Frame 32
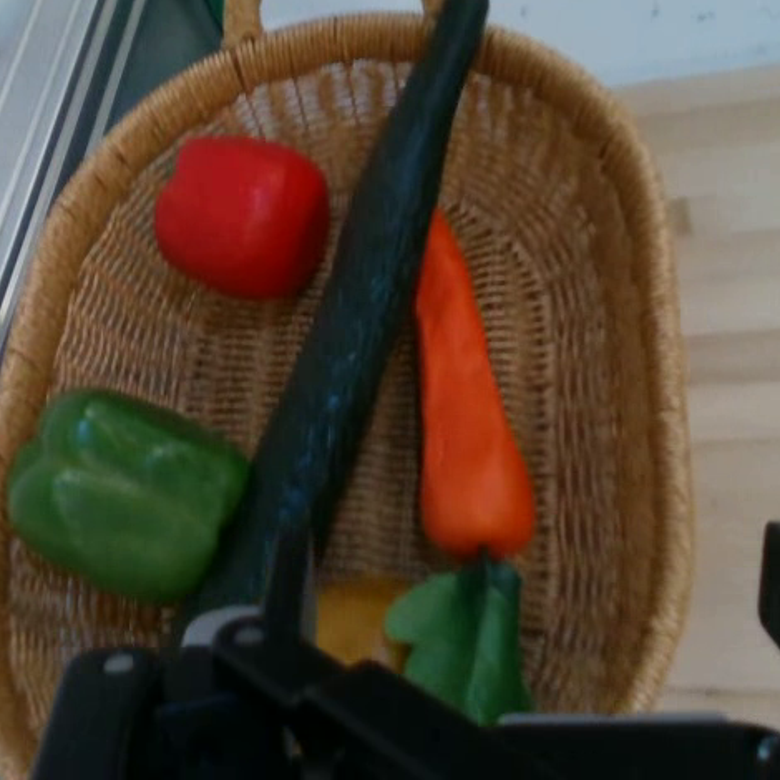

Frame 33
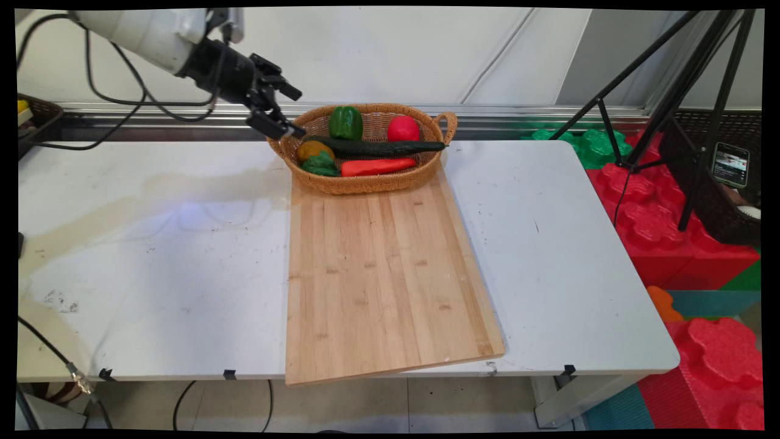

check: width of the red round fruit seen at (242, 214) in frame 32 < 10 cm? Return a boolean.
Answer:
True
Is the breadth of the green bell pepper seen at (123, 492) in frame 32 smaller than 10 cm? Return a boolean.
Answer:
True
